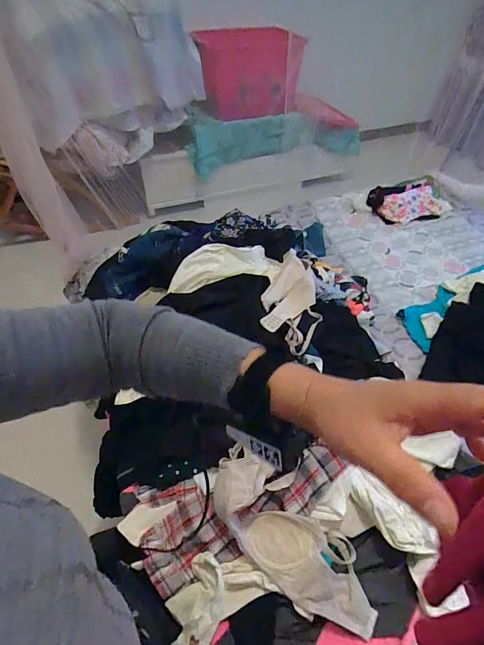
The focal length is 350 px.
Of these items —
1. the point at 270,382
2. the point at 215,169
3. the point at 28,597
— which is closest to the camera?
the point at 28,597

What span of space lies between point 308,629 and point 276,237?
108.6 centimetres

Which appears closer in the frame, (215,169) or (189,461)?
(189,461)

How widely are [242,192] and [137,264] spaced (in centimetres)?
154.0

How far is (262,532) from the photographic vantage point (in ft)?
2.39

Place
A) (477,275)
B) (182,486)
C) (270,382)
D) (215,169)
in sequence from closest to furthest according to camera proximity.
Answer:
(270,382) → (182,486) → (477,275) → (215,169)

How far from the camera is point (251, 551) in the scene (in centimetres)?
70.8

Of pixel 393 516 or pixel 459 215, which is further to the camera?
pixel 459 215

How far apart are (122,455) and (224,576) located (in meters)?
0.38

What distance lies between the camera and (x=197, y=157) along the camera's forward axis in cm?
223.9

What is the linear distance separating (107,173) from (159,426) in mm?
1749

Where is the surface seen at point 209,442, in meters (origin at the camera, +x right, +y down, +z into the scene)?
(-0.077, 0.284, 0.832)

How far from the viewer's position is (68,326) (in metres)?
0.30

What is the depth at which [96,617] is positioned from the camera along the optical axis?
0.21 metres

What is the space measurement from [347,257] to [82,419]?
131.3 cm

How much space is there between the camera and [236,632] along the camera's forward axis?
26.16 inches

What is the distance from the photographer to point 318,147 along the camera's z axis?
2538 mm

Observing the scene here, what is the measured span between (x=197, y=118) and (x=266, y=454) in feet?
7.42

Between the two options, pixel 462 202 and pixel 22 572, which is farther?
pixel 462 202

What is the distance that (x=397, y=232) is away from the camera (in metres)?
1.54

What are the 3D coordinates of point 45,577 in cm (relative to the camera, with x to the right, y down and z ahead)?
(-10.2, 13.3, 18.3)

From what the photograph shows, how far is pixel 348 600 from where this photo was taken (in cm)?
68.7

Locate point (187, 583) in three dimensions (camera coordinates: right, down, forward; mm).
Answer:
(-111, 526, 706)
